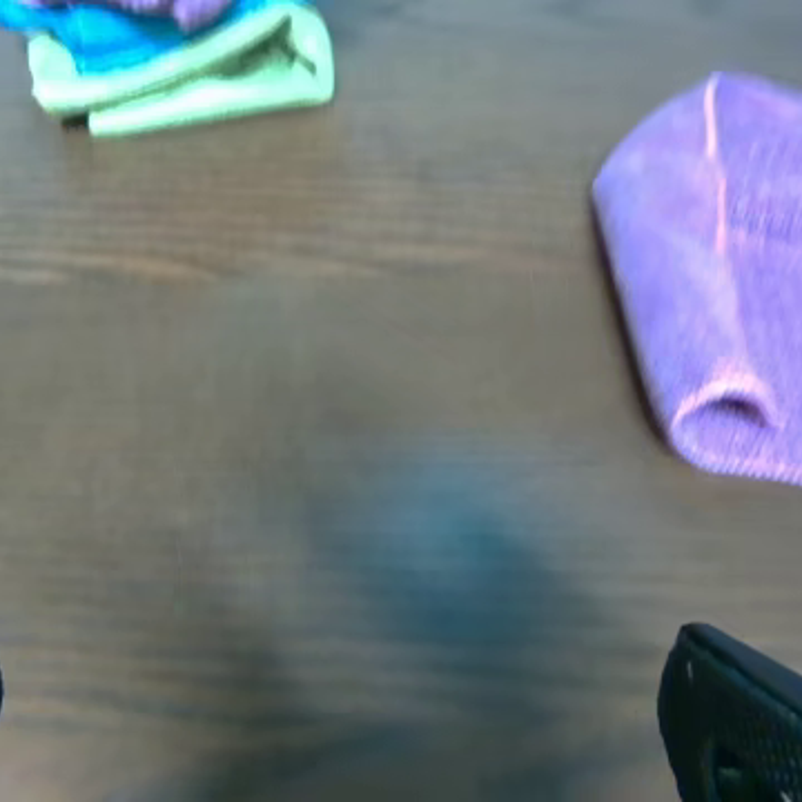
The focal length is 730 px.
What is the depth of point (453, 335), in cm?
29.0
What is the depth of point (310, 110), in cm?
39.1
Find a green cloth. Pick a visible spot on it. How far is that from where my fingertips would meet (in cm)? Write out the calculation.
Where the fingertips would meet: pixel (313, 658), depth ≈ 9.5 cm
Green cloth: pixel (259, 67), depth ≈ 38.1 cm
Forward = object depth - fingertip depth = 38.1 - 9.5 = 28.6 cm
Right of the fingertips ≈ -3.2 cm
Down from the fingertips ≈ -21.1 cm
Total distance = sqrt(forward^2 + right^2 + down^2) = sqrt(28.6^2 + (-3.2)^2 + (-21.1)^2) = 35.7 cm
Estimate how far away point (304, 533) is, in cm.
23.7
